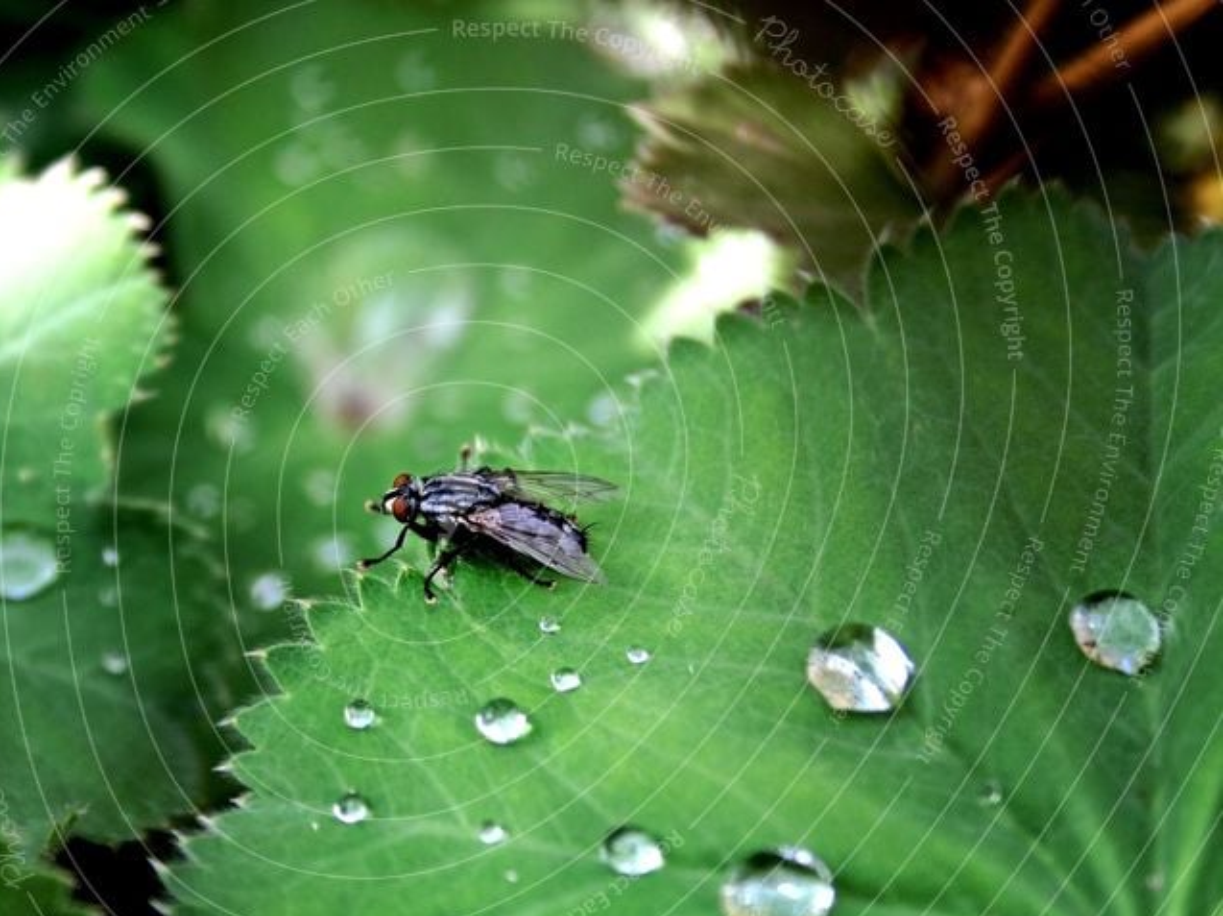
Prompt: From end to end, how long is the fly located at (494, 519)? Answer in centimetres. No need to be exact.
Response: 1cm.

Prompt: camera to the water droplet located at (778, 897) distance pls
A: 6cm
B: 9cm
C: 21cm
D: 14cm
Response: B

